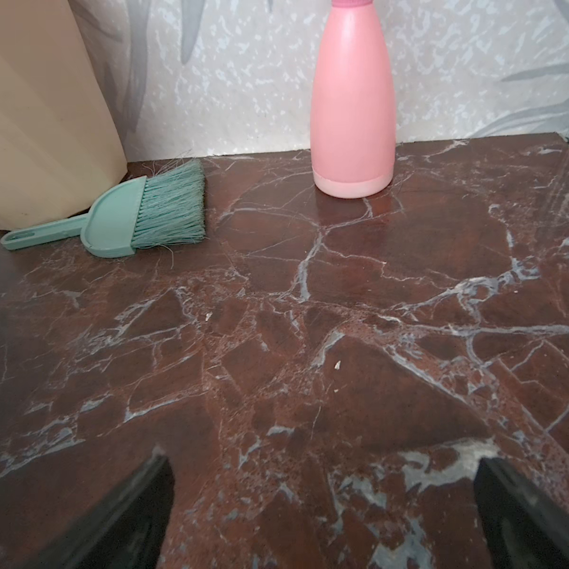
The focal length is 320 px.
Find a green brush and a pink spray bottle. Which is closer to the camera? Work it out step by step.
Green brush: pixel (145, 214), depth ≈ 31.3 cm
Pink spray bottle: pixel (354, 107), depth ≈ 26.6 cm
Comparison: 26.6 < 31.3
Closer to the camera: pink spray bottle
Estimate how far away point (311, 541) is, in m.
0.145
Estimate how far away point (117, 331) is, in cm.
23.4
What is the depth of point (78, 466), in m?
0.175
